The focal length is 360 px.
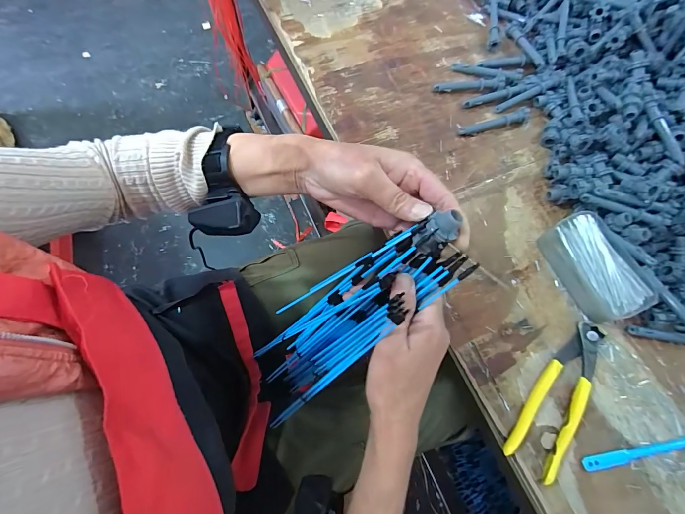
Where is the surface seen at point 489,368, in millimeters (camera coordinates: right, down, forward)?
(155, 117, 378)

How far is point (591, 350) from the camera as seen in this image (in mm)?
379

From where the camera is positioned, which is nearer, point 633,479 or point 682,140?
point 633,479

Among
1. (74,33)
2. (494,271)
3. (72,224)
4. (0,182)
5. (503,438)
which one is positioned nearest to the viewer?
(0,182)

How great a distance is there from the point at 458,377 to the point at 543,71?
17.26 inches

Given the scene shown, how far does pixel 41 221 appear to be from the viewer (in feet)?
0.923

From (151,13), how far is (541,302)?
209.4 centimetres

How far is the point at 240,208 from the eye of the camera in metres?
0.326

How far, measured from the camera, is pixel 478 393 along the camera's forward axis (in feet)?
1.215

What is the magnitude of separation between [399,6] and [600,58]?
11.95 inches

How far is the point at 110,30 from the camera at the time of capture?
162.4 cm

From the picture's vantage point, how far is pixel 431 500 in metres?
1.018

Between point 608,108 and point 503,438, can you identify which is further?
point 608,108

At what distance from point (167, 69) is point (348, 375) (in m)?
1.656

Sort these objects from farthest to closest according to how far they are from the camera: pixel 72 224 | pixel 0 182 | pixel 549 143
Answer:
1. pixel 549 143
2. pixel 72 224
3. pixel 0 182

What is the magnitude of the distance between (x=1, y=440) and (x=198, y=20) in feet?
6.479

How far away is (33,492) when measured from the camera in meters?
0.171

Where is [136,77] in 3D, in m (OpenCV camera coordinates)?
(-0.904, -0.787, 1.575)

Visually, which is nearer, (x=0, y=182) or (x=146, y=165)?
(x=0, y=182)

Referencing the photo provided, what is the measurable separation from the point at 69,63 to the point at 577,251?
6.696 feet

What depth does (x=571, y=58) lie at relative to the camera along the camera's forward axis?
1.667 ft

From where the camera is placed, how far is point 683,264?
0.408 m

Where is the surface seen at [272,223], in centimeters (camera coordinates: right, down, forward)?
(-25.8, -12.5, 131.8)
